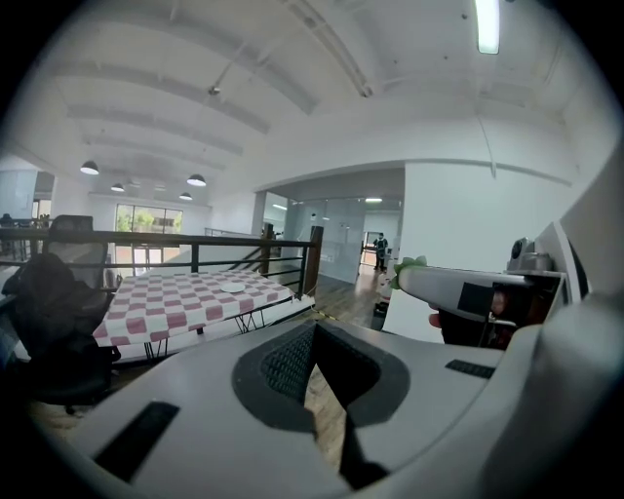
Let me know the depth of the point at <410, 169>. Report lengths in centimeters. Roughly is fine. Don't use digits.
one hundred forty-three centimetres
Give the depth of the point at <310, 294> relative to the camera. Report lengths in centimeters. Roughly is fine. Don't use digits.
two hundred thirty-six centimetres
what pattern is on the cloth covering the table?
checks or squares
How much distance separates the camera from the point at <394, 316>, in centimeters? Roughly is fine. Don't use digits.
one hundred fifty-seven centimetres
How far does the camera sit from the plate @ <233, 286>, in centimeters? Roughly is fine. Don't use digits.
eighty-seven centimetres
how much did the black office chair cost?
can't tell from the photo
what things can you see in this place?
there's a covered table, a black office chair, a railing, hanging lamps, glass panels, a window and a person in the background.
